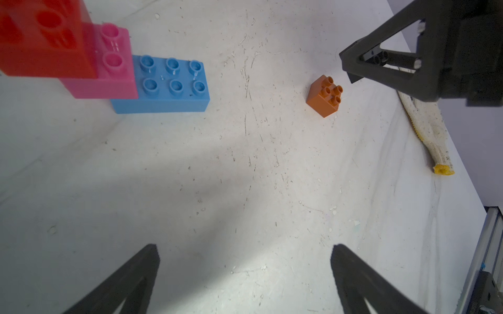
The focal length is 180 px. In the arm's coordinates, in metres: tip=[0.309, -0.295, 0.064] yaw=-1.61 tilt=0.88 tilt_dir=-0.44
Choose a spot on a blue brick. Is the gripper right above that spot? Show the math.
Blue brick: pixel (168, 84)
Spot straight below the gripper: (222, 244)
Offset right in the picture ≈ -0.051 m
Offset up in the picture ≈ 0.102 m
Picture right, in the arm's axes = (cos(yaw), sin(yaw)) = (cos(-1.61), sin(-1.61)) = (-0.039, -0.999)
Picture up, in the arm's axes = (-sin(yaw), cos(yaw)) = (0.999, -0.039)
Move = offset right × picture right + offset up × picture up = -0.051 × (-0.039, -0.999) + 0.102 × (0.999, -0.039) = (0.104, 0.047) m
New position = tip + move = (0.309, -0.295) + (0.104, 0.047) = (0.413, -0.248) m
Length of the move = √(0.104² + 0.047²) = 0.114 m
Lined up (within 0.02 m)? 0.114 ≥ 0.02, so no
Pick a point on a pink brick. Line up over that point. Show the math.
Pink brick: pixel (108, 65)
Spot straight below the gripper: (222, 244)
Offset right in the picture ≈ -0.077 m
Offset up in the picture ≈ 0.085 m
Picture right, in the arm's axes = (cos(yaw), sin(yaw)) = (cos(-1.61), sin(-1.61)) = (-0.039, -0.999)
Picture up, in the arm's axes = (-sin(yaw), cos(yaw)) = (0.999, -0.039)
Move = offset right × picture right + offset up × picture up = -0.077 × (-0.039, -0.999) + 0.085 × (0.999, -0.039) = (0.088, 0.074) m
New position = tip + move = (0.309, -0.295) + (0.088, 0.074) = (0.397, -0.221) m
Length of the move = √(0.088² + 0.074²) = 0.115 m
Lined up to begin with (within 0.02 m)? 0.115 ≥ 0.02, so no
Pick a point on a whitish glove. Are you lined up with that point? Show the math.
Whitish glove: pixel (424, 130)
Spot straight below the gripper: (222, 244)
Offset right in the picture ≈ 0.369 m
Offset up in the picture ≈ 0.156 m
Picture right, in the arm's axes = (cos(yaw), sin(yaw)) = (cos(-1.61), sin(-1.61)) = (-0.039, -0.999)
Picture up, in the arm's axes = (-sin(yaw), cos(yaw)) = (0.999, -0.039)
Move = offset right × picture right + offset up × picture up = 0.369 × (-0.039, -0.999) + 0.156 × (0.999, -0.039) = (0.141, -0.375) m
New position = tip + move = (0.309, -0.295) + (0.141, -0.375) = (0.450, -0.670) m
Length of the move = √(0.141² + (-0.375)²) = 0.401 m
Lined up (within 0.02 m)? 0.401 ≥ 0.02, so no
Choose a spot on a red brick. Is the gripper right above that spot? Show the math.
Red brick: pixel (43, 40)
Spot straight below the gripper: (222, 244)
Offset right in the picture ≈ -0.094 m
Offset up in the picture ≈ 0.079 m
Picture right, in the arm's axes = (cos(yaw), sin(yaw)) = (cos(-1.61), sin(-1.61)) = (-0.039, -0.999)
Picture up, in the arm's axes = (-sin(yaw), cos(yaw)) = (0.999, -0.039)
Move = offset right × picture right + offset up × picture up = -0.094 × (-0.039, -0.999) + 0.079 × (0.999, -0.039) = (0.083, 0.091) m
New position = tip + move = (0.309, -0.295) + (0.083, 0.091) = (0.392, -0.204) m
Length of the move = √(0.083² + 0.091²) = 0.123 m
Lined up (within 0.02 m)? 0.123 ≥ 0.02, so no
